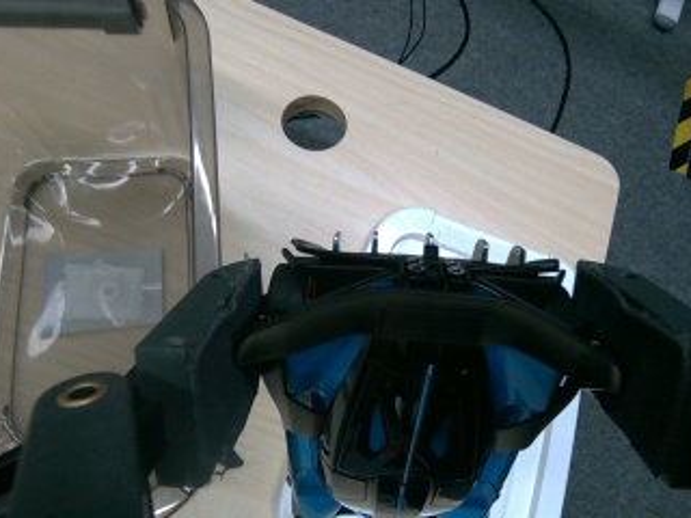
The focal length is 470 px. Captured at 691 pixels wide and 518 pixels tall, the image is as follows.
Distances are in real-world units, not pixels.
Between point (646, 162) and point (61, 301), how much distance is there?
1.292 meters

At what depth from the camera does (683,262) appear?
106.1 centimetres

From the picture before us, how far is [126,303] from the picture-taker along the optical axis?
0.980 ft

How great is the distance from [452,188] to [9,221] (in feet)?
0.983

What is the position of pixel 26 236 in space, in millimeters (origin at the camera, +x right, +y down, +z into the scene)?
(-200, -14, 308)

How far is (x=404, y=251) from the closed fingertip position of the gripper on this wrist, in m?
0.220

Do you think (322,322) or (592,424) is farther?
(592,424)

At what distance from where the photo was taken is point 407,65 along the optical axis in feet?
3.785

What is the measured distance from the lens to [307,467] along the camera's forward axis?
94 mm

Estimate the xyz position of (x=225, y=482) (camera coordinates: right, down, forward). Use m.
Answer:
(-0.069, 0.130, 0.277)

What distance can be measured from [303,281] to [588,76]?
4.536 ft

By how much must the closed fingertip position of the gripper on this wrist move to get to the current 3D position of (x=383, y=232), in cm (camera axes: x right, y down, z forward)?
(1.1, -2.7, 21.6)

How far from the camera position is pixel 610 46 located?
125.1 centimetres

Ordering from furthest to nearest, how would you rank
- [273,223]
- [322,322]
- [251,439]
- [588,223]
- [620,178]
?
1. [620,178]
2. [588,223]
3. [273,223]
4. [251,439]
5. [322,322]

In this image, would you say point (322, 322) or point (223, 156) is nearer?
point (322, 322)

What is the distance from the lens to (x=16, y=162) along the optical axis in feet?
1.056

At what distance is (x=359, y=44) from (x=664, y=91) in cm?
84.3

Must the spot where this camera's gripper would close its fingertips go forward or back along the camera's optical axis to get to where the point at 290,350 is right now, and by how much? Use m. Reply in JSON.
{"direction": "back", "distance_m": 0.033}

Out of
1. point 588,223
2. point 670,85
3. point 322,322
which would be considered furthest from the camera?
point 670,85

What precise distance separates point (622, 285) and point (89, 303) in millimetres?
299

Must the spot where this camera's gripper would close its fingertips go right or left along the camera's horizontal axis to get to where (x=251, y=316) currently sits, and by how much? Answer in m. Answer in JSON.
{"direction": "left", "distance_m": 0.034}

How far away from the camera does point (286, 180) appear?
1.117ft

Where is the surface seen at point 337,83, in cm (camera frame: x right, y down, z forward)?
(-0.5, -14.0, 37.3)

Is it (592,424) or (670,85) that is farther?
(670,85)

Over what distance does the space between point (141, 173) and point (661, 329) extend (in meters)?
0.327

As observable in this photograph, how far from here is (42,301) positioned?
0.296 m

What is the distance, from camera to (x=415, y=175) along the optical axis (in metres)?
0.355
